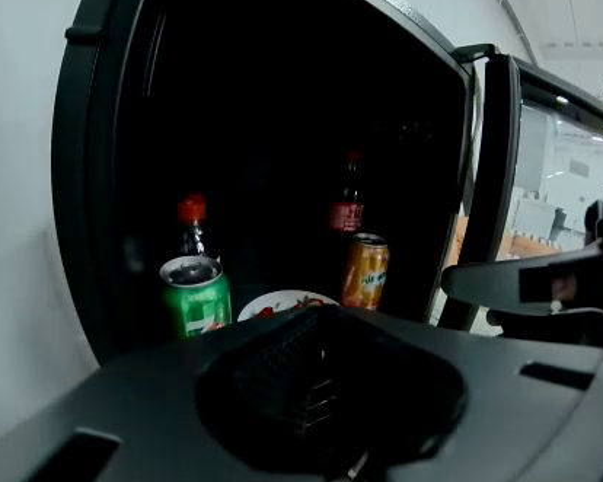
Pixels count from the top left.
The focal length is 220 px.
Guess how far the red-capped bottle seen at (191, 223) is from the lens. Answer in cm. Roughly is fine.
22 centimeters

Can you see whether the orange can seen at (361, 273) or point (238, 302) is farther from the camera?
point (238, 302)

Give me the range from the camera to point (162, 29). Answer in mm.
87 millimeters

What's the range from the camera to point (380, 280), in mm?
304 millimeters

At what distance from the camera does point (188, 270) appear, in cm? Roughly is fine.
19 centimeters

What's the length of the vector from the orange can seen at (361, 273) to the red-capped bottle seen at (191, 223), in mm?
220 millimeters

